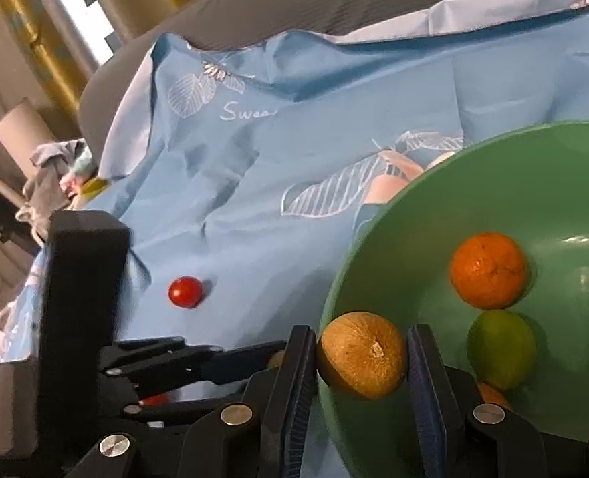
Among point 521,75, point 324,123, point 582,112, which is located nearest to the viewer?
point 582,112

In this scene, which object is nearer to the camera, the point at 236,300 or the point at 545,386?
the point at 545,386

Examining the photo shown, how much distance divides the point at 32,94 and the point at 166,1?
23.73 inches

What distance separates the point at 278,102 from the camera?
577 millimetres

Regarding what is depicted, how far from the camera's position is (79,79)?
109.6 cm

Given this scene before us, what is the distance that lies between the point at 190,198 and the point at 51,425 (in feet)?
1.098

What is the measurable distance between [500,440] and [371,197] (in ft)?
0.758

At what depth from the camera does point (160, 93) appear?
2.004 ft

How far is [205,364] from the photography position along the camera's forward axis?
218 mm

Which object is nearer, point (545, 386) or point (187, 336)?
point (545, 386)

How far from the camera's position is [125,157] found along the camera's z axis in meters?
0.710

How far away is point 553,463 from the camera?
57 millimetres

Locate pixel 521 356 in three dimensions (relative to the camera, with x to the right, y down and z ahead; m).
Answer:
(0.097, 0.053, 0.155)

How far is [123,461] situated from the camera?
0.215 feet

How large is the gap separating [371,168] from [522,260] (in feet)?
0.474

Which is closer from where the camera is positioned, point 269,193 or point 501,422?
point 501,422

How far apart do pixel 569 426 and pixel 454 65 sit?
0.408m

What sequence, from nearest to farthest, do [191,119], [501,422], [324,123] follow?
[501,422] → [324,123] → [191,119]

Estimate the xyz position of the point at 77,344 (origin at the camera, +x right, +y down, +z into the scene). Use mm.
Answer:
(-72, 34, 118)

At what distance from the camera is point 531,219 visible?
0.658 ft

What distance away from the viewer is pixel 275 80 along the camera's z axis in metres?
0.539

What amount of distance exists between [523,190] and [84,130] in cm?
81.7

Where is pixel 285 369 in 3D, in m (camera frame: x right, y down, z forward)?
(-0.003, 0.032, 0.098)
